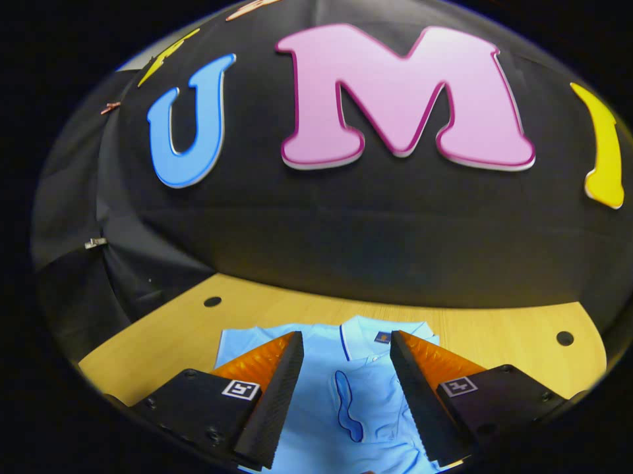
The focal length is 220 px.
Operator: What's the distance from my viewpoint to the point at column 351, row 296?
Robot: 446 mm
Operator: Straight-line distance, the point at column 314, row 315 to the point at column 351, row 296?
Robot: 96 mm
Operator: Which sits in front relative to the camera, the point at column 395, row 225 or the point at column 265, row 255?
Robot: the point at column 395, row 225
Operator: I'm trying to tell which is farther from the camera, the point at column 242, row 259 or the point at column 278, row 323.
Robot: the point at column 242, row 259
